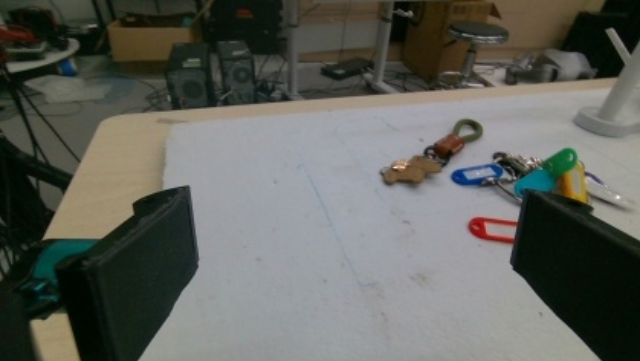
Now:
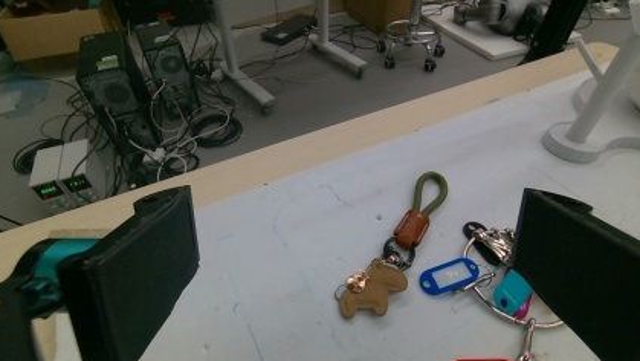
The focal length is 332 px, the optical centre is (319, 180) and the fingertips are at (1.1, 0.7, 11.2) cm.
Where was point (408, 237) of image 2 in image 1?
[445, 147]
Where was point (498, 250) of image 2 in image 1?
[521, 167]
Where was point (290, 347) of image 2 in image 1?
[341, 192]
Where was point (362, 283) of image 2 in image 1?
[403, 167]
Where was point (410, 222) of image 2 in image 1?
[448, 140]
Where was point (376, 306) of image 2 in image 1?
[414, 178]
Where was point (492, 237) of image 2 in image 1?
[517, 159]
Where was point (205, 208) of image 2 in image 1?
[280, 116]
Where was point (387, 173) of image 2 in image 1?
[431, 118]
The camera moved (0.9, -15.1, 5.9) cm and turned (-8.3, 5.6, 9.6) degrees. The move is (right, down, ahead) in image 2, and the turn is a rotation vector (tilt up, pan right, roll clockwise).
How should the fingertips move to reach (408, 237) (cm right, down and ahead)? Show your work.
Match in image 1: (445, 147)
Lens distortion: small
Corrected for the turn = (445, 147) rotated by (8.3, -5.6, -9.6) degrees = (401, 81)
Shift in y = 81 - 237 = -156 px
Pixels from centre = 81 - 180 = -99 px
Depth = (focal length * move down - pixels from centre * move ahead) / shift = (332 * (-15.1) - (-99) * 5.9) / (-156) = (-5013.2 - (-584.1)) / (-156) = -4429.1 / (-156) = 28.4 cm
Right of the camera = (x - centre x) * depth / focal length = (408 - 319) * 28.4 / 332 = 7.6 cm
Down from the camera = (y - centre y) * depth / focal length = (237 - 180) * 28.4 / 332 = 4.9 cm
From the fingertips = (right, down, depth) - fingertips = (7.6, 4.9, 28.4) - (1.1, 0.7, 11.2) = (6.5, 4.2, 17.2) cm
Would the fingertips close on that exact spot? no
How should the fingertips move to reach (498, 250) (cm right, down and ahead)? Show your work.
Match in image 1: (521, 167)
Lens distortion: small
Corrected for the turn = (521, 167) rotated by (8.3, -5.6, -9.6) degrees = (474, 90)
Shift in y = 90 - 250 = -160 px
Pixels from centre = 90 - 180 = -90 px
Depth = (focal length * move down - pixels from centre * move ahead) / shift = (332 * (-15.1) - (-90) * 5.9) / (-160) = (-5013.2 - (-531)) / (-160) = -4482.2 / (-160) = 28.0 cm
Right of the camera: about 15.3 cm
Down from the camera: about 5.9 cm
From the fingertips = (right, down, depth) - fingertips = (15.3, 5.9, 28.0) - (1.1, 0.7, 11.2) = (14.2, 5.2, 16.8) cm
Would the fingertips close on that exact spot? no
